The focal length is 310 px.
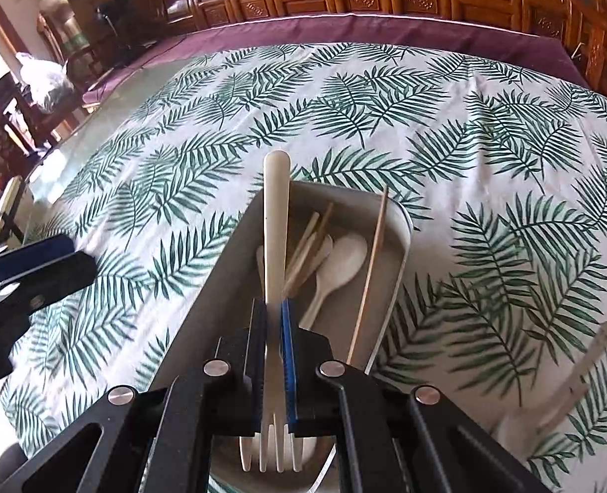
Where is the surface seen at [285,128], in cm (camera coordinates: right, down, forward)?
(-2.1, -14.6, 36.2)

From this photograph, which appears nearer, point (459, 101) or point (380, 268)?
point (380, 268)

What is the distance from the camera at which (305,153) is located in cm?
32.9

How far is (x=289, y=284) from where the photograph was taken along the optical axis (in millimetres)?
231

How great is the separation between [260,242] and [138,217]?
190 mm

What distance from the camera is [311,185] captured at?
23.0 cm

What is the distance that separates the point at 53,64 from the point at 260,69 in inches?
61.59

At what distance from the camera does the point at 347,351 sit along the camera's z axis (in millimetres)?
208

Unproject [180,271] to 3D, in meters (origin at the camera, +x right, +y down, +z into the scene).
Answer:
(-0.118, 0.025, 0.278)

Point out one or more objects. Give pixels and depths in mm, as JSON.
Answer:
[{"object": "table", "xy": [499, 137], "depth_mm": 288}, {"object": "tray", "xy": [394, 216], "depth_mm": 211}]

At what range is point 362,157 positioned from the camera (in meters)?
0.309

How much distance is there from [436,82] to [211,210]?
1.160 ft

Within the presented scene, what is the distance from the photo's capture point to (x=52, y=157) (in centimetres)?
54.5

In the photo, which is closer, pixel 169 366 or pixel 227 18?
pixel 169 366

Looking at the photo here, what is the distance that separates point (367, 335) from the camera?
0.698 ft

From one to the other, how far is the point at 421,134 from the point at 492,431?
29.7 centimetres

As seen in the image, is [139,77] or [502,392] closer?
[502,392]

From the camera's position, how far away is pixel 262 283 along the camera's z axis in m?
0.247
